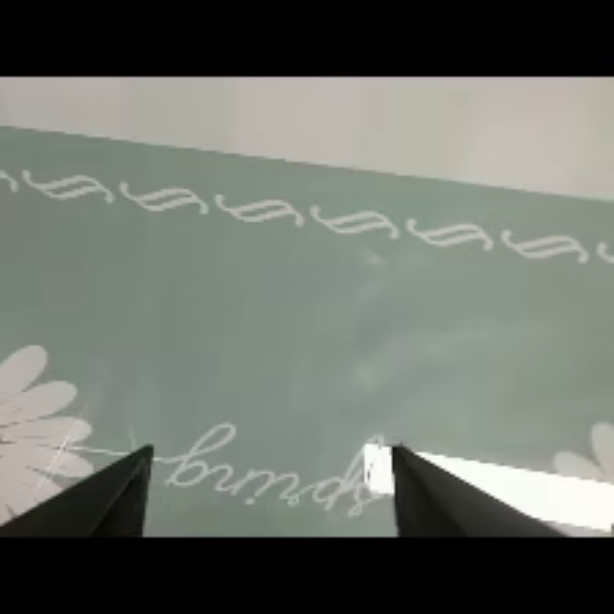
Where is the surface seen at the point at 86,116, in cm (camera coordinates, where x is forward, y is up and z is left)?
(23.5, 8.4, 6.7)

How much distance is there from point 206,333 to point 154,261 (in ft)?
0.125

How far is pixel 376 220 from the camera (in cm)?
25.0

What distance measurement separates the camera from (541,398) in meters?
0.280

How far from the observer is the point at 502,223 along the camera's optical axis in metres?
0.248

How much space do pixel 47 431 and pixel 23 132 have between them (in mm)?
137

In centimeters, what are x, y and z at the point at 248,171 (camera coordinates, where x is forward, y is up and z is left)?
(24.3, 6.6, 0.7)

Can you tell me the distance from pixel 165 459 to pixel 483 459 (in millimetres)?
150

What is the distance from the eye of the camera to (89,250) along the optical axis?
259mm

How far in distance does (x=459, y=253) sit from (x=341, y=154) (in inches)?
2.48

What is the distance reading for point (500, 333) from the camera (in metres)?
0.269

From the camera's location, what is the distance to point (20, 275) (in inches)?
10.45

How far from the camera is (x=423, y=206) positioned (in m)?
0.247

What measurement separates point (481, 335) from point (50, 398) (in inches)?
7.70

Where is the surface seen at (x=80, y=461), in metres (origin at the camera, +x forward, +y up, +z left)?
(0.307, -0.059, 0.091)

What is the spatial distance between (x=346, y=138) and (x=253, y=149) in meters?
0.035

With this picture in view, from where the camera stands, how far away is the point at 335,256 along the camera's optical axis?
0.257 metres

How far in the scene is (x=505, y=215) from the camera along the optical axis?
0.247 m
